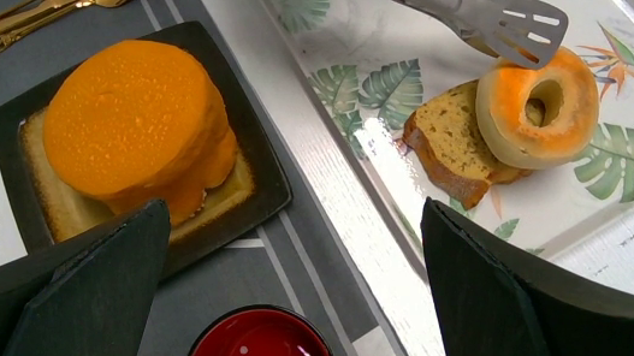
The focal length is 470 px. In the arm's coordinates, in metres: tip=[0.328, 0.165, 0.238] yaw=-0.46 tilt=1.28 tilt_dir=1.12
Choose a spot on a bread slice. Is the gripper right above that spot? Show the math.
Bread slice: pixel (446, 143)
Where the gripper would land: (310, 292)
Gap right in the picture ≈ 0.103 m
Gap up in the picture ≈ 0.107 m
Picture right, in the arm's axes = (cos(yaw), sin(yaw)) = (cos(-0.46), sin(-0.46)) = (0.896, -0.444)
Picture up, in the arm's axes = (-sin(yaw), cos(yaw)) = (0.444, 0.896)
Move = gap right × picture right + gap up × picture up = 0.103 × (0.896, -0.444) + 0.107 × (0.444, 0.896) = (0.140, 0.050) m
Target = tip + move = (0.328, 0.165) + (0.140, 0.050) = (0.468, 0.215) m
Distance to move = √(0.140² + 0.050²) = 0.149 m
Lined up (within 0.02 m)? 0.149 ≥ 0.02, so no
